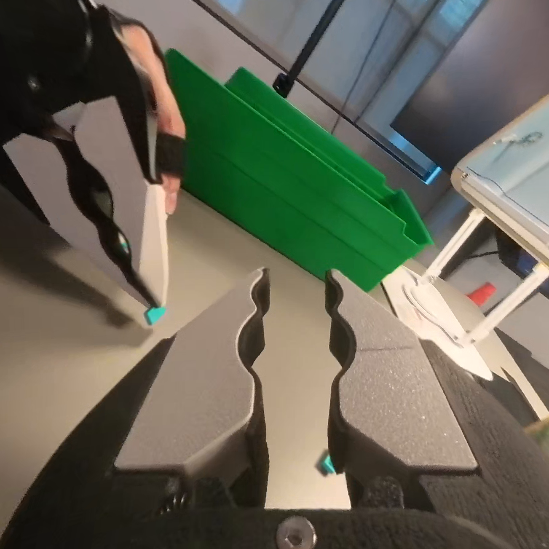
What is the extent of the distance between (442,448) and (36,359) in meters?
0.167

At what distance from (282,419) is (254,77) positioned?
0.440 m

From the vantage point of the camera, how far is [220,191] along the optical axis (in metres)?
0.345

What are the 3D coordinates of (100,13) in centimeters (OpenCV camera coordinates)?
(-7.3, -11.1, 16.2)

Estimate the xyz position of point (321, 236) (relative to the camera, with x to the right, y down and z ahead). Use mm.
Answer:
(50, -36, 341)

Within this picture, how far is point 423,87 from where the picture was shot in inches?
48.12

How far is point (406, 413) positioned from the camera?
0.069m

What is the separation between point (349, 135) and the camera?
2646 millimetres

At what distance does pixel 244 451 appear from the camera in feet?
0.228

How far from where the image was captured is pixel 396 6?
2301 millimetres

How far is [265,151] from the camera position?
0.312 m

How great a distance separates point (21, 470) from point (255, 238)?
0.891 feet

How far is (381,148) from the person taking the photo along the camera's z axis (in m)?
2.660

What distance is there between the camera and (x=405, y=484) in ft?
0.192

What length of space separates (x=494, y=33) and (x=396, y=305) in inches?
47.46

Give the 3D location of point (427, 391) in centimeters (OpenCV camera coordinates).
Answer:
(3.6, 2.7, 7.4)

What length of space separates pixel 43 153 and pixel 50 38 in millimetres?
48
